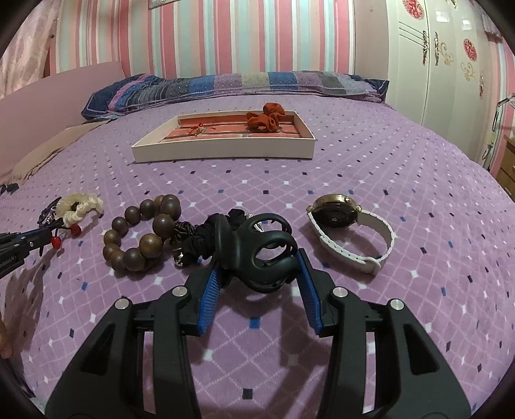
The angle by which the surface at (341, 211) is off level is 88°.
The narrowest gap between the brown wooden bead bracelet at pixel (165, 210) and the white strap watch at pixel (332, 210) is 11.0 centimetres.
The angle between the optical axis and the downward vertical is 51°.
